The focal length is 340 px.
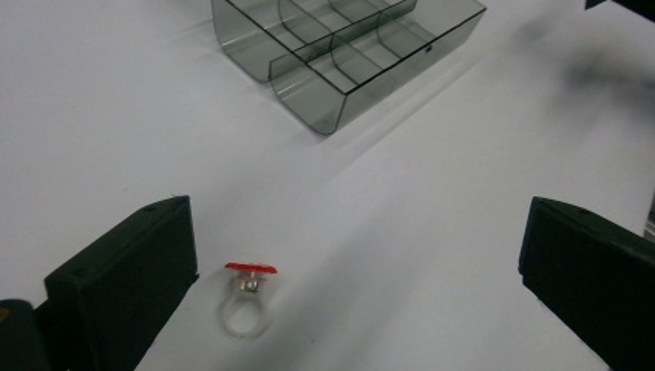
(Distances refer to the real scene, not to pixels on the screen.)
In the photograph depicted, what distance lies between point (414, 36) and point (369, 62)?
6.7 cm

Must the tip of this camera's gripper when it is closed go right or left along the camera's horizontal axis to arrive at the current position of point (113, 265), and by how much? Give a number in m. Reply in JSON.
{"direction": "left", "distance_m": 0.048}

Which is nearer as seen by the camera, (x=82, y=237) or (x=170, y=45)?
(x=82, y=237)

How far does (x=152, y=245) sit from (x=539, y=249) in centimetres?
9.0

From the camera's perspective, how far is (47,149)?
0.186 m

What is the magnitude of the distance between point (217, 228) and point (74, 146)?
3.79 inches

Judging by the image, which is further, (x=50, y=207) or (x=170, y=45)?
(x=170, y=45)

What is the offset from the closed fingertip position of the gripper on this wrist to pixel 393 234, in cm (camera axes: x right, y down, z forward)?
(3.0, 2.2, 9.0)

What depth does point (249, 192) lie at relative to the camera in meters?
0.198

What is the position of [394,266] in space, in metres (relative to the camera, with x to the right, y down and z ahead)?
(0.038, 0.046, 0.193)

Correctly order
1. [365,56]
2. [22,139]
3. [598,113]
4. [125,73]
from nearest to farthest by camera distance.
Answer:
[22,139]
[125,73]
[365,56]
[598,113]

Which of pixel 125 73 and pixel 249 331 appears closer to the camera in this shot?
pixel 249 331

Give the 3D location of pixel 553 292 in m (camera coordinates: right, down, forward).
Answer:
(0.054, 0.026, 0.079)

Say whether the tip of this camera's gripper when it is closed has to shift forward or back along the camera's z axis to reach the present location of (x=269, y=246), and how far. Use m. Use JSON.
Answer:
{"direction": "forward", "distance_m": 0.071}

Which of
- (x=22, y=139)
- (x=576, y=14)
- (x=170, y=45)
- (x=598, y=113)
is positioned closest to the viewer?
(x=22, y=139)

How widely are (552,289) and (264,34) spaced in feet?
0.636

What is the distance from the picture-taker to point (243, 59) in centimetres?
23.9

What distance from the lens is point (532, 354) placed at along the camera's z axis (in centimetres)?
18.1

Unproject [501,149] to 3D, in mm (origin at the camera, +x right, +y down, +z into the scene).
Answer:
(135, -29, 260)

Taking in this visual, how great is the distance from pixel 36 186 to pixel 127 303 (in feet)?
0.532

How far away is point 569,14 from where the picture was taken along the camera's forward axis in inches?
15.82

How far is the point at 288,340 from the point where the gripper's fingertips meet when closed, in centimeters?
8.8

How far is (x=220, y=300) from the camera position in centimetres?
16.5

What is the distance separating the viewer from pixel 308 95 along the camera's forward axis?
0.211 metres

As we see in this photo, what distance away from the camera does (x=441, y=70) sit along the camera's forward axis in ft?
0.973

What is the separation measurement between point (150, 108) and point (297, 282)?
0.144 meters

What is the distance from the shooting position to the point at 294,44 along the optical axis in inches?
10.77
